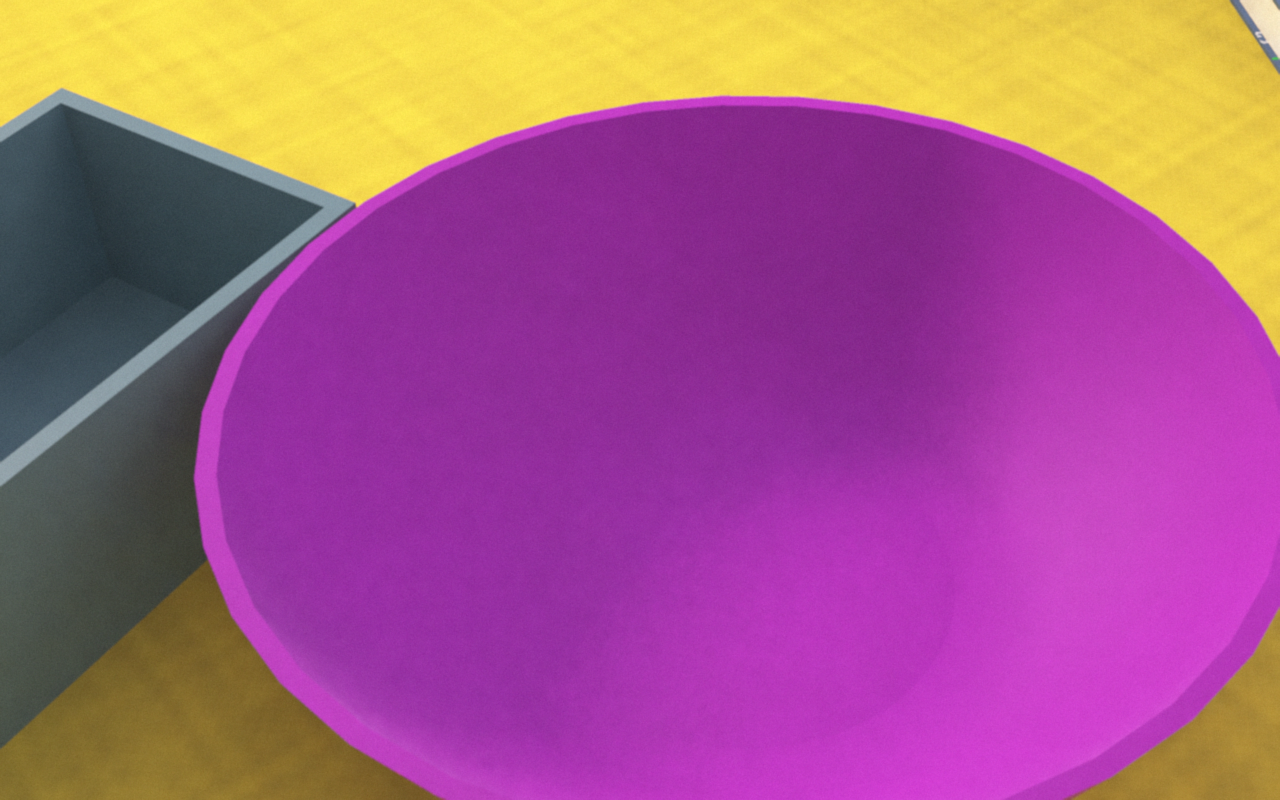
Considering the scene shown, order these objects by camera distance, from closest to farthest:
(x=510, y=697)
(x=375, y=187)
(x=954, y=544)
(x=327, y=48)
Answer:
(x=510, y=697)
(x=954, y=544)
(x=375, y=187)
(x=327, y=48)

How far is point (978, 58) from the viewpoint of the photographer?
39.8cm

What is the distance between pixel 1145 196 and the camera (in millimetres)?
359

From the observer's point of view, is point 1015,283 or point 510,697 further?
point 1015,283

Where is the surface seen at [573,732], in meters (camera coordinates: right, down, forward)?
(-0.010, 0.048, 0.261)

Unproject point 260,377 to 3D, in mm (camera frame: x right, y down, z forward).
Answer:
(-56, -3, 269)

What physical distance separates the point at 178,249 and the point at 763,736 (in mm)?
143

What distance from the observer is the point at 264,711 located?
0.891 ft

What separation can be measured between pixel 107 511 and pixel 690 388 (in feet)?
0.328

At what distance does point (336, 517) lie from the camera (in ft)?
0.890

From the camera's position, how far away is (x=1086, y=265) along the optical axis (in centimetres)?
29.1

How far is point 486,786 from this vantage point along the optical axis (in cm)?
23.1

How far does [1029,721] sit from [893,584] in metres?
0.037

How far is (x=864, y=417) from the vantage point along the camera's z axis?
0.307 m

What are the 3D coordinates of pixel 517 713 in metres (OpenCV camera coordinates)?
(-0.018, 0.045, 0.262)

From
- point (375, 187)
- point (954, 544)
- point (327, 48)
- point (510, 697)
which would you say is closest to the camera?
point (510, 697)

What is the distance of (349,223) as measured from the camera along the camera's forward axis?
0.290 metres

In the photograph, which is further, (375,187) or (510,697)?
(375,187)

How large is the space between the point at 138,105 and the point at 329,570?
0.174 meters

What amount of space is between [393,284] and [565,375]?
0.112 feet

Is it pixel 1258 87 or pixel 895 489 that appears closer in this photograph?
pixel 895 489

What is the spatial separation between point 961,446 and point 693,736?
72 millimetres

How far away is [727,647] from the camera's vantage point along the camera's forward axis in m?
0.272
